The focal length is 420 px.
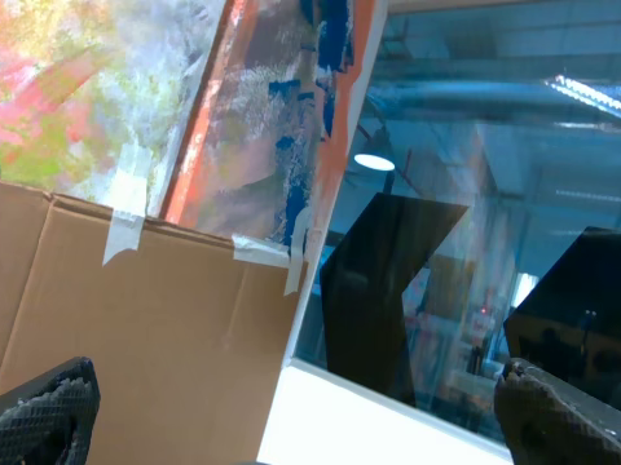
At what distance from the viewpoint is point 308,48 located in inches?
32.70

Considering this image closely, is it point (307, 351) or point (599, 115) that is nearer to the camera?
point (599, 115)

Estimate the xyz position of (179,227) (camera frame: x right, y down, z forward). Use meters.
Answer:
(-0.202, -0.007, 0.639)

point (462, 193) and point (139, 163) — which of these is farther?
point (462, 193)

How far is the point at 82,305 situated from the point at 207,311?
23.2 centimetres

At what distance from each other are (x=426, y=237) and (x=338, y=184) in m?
0.250

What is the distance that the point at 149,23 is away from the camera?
541 mm

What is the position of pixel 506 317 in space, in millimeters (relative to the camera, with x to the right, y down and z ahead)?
(372, 161, 811)

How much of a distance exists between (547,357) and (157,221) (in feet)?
2.347

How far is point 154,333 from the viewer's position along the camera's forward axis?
63.1cm

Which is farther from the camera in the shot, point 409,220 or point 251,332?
point 409,220

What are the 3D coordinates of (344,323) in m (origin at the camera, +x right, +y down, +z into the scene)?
(0.076, 0.207, 0.957)

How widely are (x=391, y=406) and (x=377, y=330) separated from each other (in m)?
0.156

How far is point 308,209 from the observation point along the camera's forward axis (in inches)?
36.85

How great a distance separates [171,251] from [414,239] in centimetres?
52.1

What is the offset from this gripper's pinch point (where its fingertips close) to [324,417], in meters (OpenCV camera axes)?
(0.033, 0.368, 0.813)

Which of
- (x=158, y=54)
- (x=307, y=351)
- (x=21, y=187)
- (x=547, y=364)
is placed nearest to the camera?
(x=21, y=187)

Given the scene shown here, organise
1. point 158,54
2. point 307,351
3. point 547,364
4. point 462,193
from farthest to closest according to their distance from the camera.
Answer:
point 307,351, point 462,193, point 547,364, point 158,54

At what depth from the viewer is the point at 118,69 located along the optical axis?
1.697 feet

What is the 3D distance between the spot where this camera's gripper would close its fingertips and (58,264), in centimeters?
49.5

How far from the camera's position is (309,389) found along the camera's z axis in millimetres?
934

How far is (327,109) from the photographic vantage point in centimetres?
93.2

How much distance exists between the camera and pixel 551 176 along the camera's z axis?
81.5 centimetres

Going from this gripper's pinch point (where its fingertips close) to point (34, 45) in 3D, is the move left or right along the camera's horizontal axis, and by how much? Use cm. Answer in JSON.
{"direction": "left", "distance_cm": 29.3}

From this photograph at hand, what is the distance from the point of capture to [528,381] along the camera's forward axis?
8.4 centimetres

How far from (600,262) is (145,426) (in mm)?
824

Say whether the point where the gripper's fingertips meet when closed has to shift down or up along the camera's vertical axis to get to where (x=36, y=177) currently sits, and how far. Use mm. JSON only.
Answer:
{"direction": "up", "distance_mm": 96}
